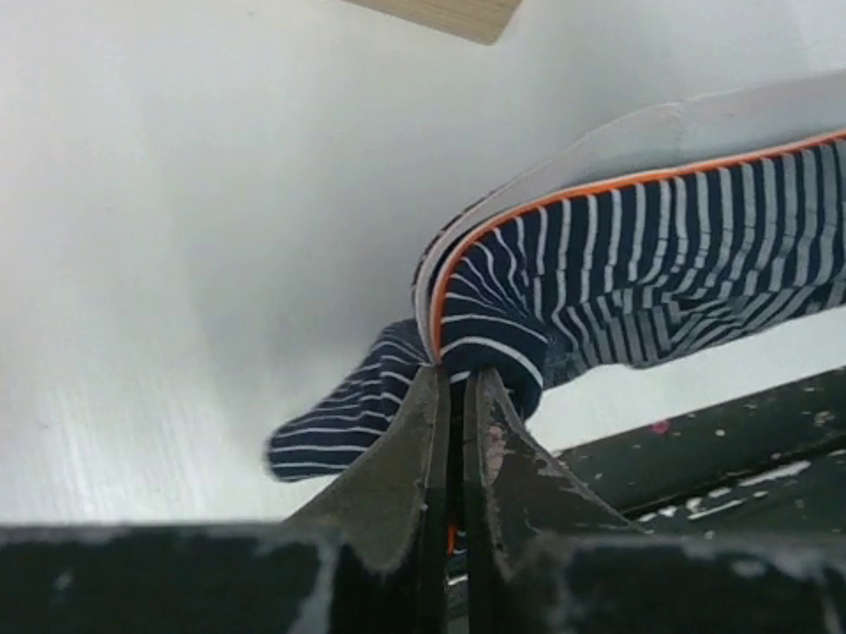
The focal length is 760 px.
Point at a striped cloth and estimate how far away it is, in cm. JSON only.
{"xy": [647, 265], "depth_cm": 17.5}
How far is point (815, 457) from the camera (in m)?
0.45
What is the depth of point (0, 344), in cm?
35.6
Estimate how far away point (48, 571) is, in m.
0.03
